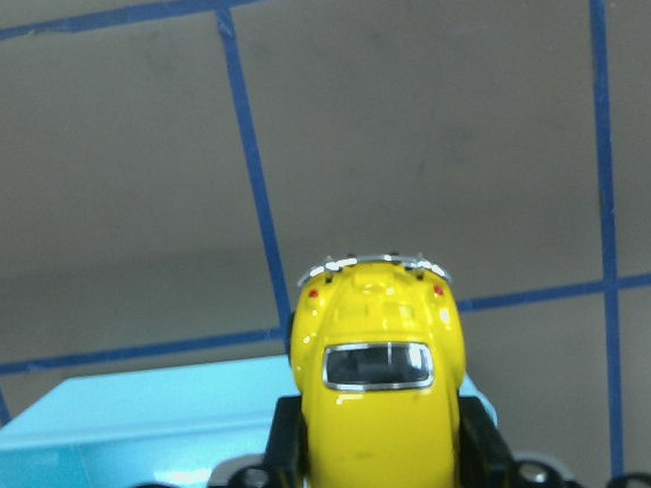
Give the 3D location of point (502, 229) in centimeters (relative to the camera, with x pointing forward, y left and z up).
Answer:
(37.4, -12.6, 1.1)

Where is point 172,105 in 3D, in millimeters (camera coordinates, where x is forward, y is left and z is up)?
(364, 104, 95)

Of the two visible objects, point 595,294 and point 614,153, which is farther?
point 595,294

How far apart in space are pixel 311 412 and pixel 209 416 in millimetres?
216

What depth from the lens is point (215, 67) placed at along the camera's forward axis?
0.36m

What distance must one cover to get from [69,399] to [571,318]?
36.9 cm

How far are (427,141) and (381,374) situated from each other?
0.846 ft

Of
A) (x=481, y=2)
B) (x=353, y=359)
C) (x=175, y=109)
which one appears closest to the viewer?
(x=353, y=359)

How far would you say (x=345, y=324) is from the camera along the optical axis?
0.14 m

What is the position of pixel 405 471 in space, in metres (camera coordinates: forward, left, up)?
(0.129, -0.019, -0.055)

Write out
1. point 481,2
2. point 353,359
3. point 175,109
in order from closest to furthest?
point 353,359 → point 481,2 → point 175,109

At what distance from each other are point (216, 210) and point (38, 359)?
0.619 feet

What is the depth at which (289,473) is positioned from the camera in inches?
4.74

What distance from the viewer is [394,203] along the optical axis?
1.227 ft

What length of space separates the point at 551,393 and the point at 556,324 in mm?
57

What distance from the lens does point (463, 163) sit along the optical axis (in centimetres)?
36.4

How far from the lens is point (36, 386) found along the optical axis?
42.8 centimetres

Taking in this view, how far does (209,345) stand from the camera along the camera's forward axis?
1.345 ft

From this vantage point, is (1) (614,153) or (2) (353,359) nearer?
(2) (353,359)

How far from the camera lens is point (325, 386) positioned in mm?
134

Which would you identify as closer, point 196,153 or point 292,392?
point 292,392

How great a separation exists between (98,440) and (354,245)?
204mm

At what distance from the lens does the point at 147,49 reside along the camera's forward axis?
0.35m
